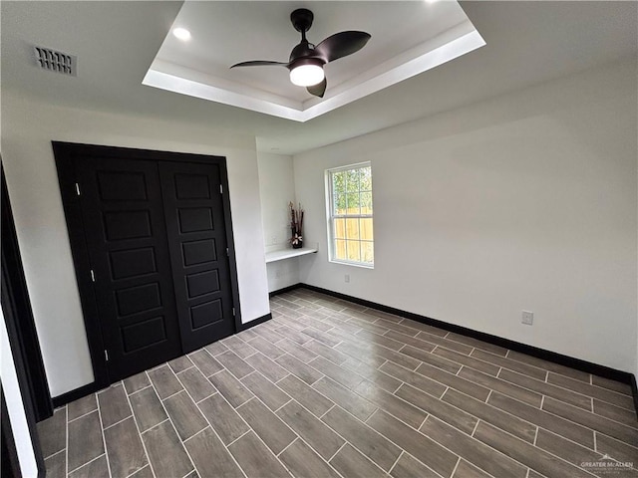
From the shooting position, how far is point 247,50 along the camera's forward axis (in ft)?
6.35

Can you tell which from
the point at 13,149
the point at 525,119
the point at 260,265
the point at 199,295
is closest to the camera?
the point at 13,149

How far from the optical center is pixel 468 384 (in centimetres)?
215

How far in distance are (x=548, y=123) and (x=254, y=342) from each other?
3.58 metres

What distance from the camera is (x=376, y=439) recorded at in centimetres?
170

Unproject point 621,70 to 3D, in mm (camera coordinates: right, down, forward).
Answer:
(2210, -1234, 1889)

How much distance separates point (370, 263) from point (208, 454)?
9.38ft

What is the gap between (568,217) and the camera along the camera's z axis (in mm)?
2191

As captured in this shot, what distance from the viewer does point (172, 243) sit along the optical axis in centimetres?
271

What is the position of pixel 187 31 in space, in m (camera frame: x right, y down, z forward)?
(-0.86, -1.37, 1.70)

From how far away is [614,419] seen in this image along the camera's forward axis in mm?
1747

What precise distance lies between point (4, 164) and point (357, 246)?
3.67m

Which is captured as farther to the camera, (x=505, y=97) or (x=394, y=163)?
(x=394, y=163)

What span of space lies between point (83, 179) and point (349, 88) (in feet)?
8.17

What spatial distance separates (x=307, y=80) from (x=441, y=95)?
1.37 m

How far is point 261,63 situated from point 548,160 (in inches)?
96.8

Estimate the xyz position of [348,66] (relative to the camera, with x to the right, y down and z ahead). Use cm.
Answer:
(25, -148, 221)

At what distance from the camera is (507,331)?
262 centimetres

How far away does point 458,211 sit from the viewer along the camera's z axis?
2.82 meters

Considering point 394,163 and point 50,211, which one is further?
point 394,163

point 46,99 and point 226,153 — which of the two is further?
point 226,153

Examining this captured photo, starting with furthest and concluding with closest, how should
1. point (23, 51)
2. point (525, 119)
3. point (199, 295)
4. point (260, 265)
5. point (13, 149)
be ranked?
point (260, 265) > point (199, 295) > point (525, 119) > point (13, 149) > point (23, 51)

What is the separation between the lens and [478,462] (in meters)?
1.52
